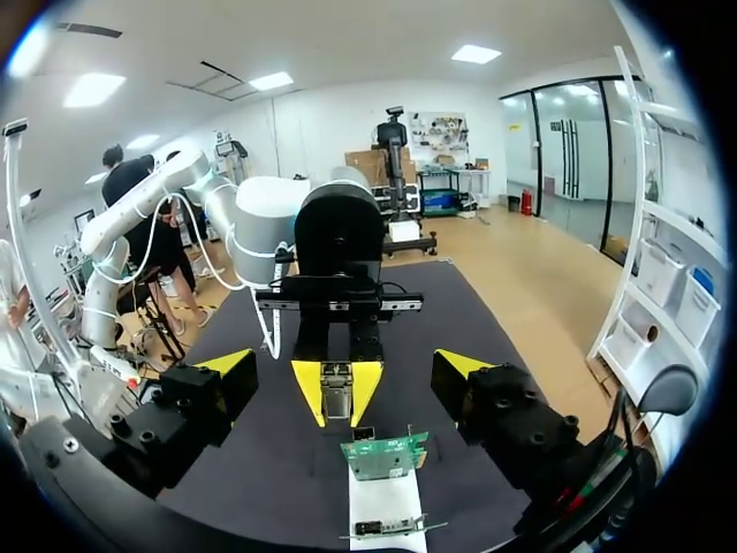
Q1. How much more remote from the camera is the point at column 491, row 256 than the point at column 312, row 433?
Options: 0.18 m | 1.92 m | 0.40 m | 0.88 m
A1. 1.92 m

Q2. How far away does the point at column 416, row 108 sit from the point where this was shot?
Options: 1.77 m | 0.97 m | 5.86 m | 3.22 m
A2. 3.22 m

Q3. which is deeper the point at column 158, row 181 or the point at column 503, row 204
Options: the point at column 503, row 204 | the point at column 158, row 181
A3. the point at column 503, row 204

